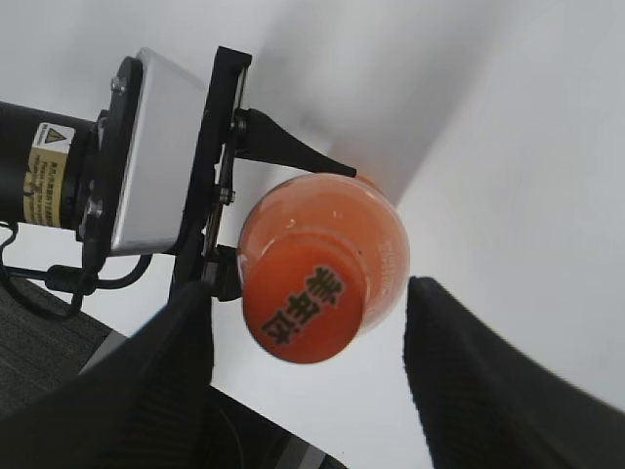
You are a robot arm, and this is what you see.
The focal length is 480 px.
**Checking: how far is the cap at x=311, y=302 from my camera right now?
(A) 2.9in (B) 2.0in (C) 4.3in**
C

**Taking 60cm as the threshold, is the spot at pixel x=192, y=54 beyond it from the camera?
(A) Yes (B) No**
B

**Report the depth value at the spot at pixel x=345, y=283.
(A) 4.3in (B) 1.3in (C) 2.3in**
A

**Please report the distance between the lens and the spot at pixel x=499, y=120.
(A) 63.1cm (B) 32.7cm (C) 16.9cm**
B

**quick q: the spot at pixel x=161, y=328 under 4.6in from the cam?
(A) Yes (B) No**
A

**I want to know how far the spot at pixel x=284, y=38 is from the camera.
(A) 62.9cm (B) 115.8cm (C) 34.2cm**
C

